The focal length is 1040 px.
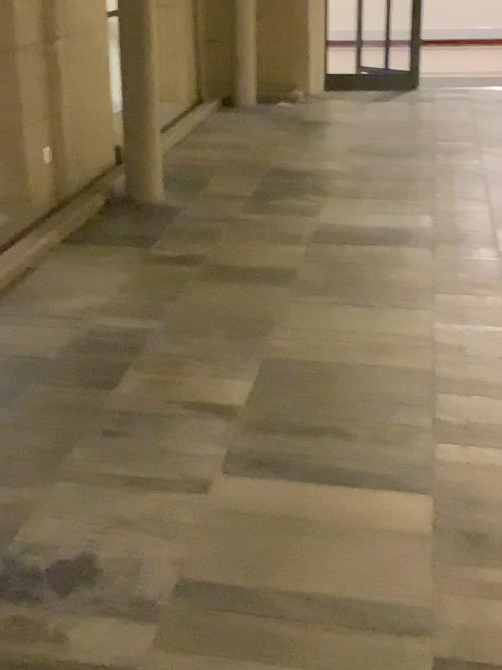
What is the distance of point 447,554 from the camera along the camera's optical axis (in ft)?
8.76

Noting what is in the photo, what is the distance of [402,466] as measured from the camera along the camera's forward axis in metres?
3.09

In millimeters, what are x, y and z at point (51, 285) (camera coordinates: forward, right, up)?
(4502, -867, 210)

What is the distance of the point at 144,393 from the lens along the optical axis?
11.6ft

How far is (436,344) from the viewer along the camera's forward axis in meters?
3.93

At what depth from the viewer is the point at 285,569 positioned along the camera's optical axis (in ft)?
8.58

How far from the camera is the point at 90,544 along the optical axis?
2.70 meters

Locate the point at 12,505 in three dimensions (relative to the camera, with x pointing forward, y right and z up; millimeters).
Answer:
(2872, -649, -462)

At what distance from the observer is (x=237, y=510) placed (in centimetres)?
286

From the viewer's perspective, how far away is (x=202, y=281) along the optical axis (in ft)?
14.9

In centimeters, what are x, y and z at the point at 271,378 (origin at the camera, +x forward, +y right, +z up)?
(363, 7, -15)

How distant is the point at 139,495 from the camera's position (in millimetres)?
2925
